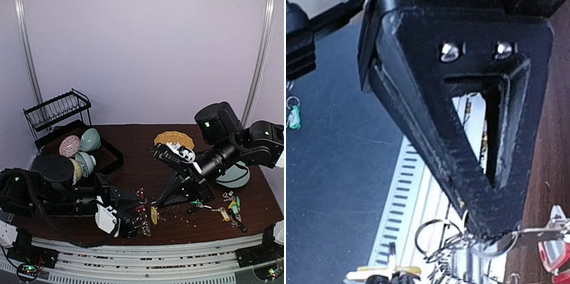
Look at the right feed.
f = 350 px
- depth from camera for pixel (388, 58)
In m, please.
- Approximately 0.112 metres.
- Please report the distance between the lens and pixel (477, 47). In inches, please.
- It's roughly 4.4 inches from the lens.
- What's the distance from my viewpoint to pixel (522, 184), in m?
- Depth: 0.119 metres.
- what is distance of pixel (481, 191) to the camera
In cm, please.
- 11.3 centimetres, roughly.
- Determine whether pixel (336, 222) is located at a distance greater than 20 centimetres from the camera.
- yep
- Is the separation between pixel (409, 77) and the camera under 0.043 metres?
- nope
